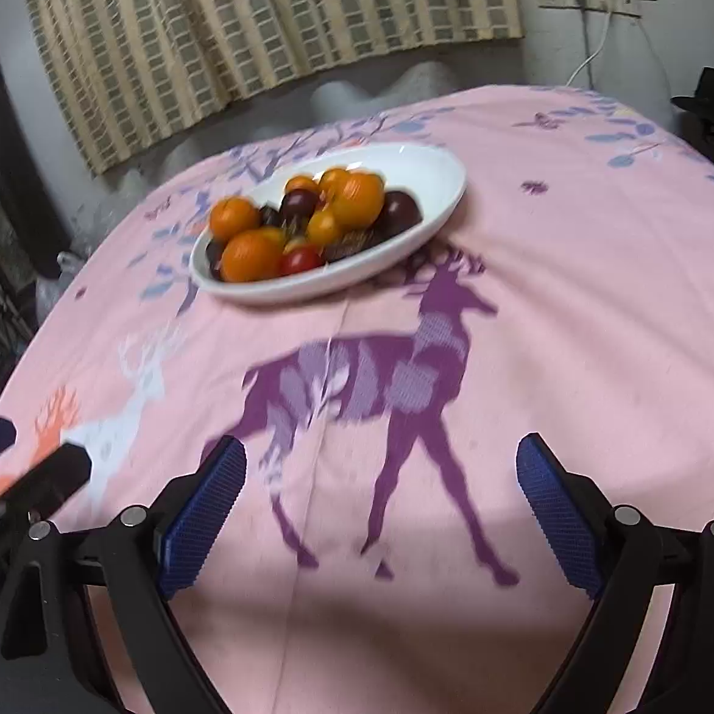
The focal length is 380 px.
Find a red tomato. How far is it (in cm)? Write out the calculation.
Position in the image: (304, 258)
Edge pixels: (279, 265), (320, 254)
Apparent span = sqrt((320 - 279)^2 + (265 - 254)^2) = 42 px
True span: about 2.9 cm
Distance = focal length * true span / apparent span = 380 * 2.9 / 42 = 26.2 cm
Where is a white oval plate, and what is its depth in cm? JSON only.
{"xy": [429, 173], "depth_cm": 33.0}
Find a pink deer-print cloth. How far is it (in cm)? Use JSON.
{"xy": [605, 297], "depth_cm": 19.3}
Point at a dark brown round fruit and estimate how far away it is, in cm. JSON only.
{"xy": [300, 203], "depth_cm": 30.7}
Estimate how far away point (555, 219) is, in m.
0.26
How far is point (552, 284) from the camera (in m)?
0.20
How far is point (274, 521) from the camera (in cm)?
15.9
